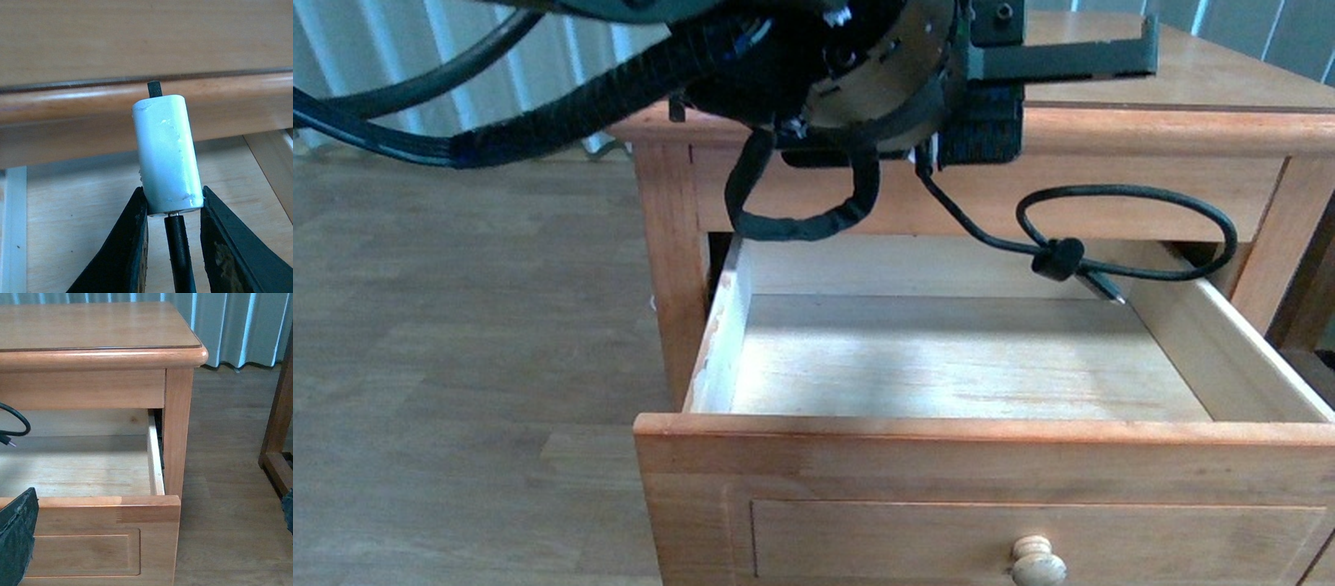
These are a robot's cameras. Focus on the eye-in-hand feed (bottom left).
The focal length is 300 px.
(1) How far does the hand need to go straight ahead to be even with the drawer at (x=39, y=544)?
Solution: ~5.1in
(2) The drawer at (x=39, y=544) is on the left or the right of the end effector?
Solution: Left
